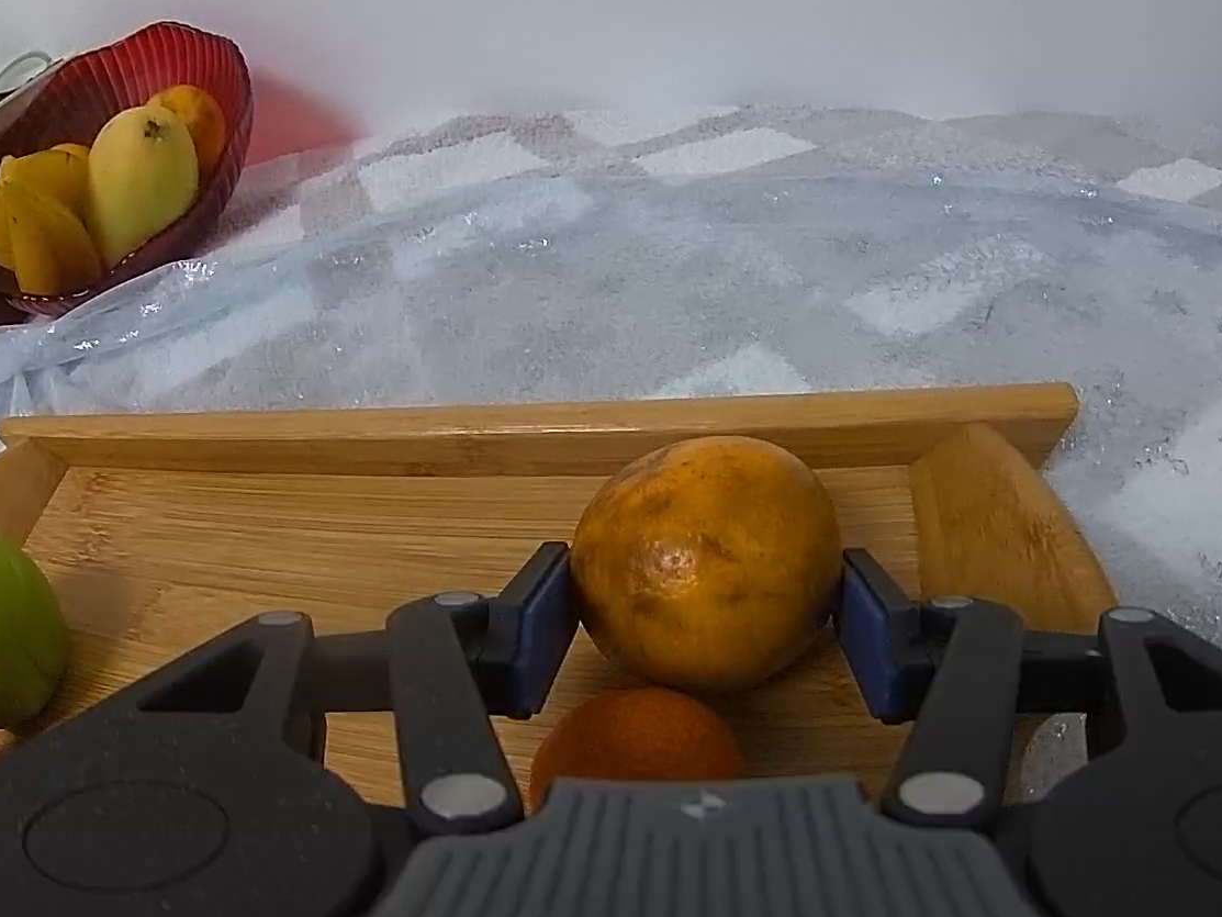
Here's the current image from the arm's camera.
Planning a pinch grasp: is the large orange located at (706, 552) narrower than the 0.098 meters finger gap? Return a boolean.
true

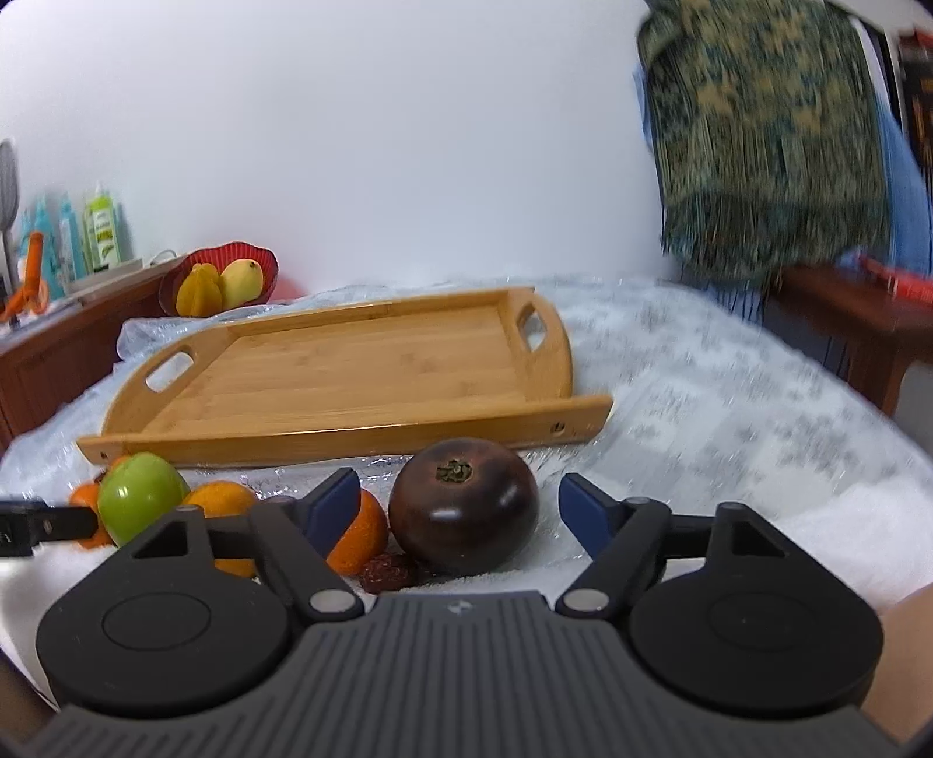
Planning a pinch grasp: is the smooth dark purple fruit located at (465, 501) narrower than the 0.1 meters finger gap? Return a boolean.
true

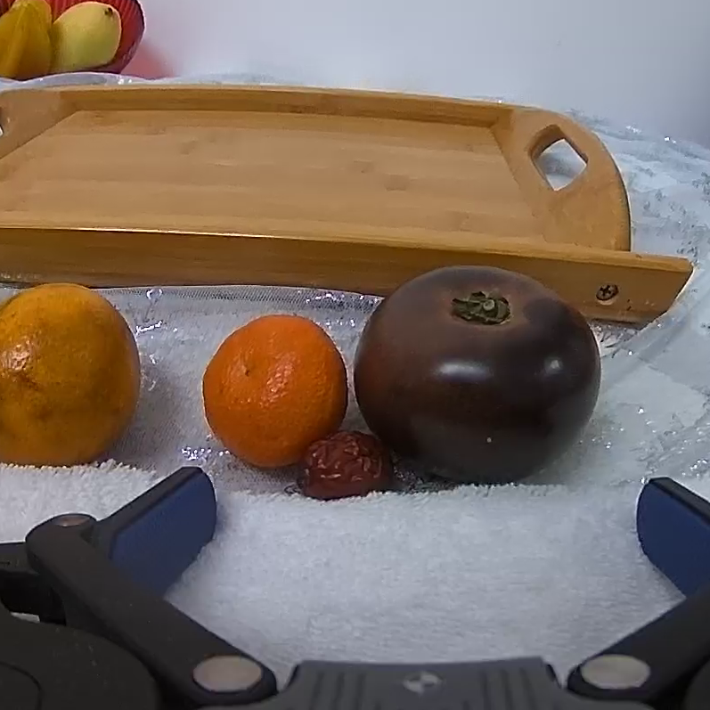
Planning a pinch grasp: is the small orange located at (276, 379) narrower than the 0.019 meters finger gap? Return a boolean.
false

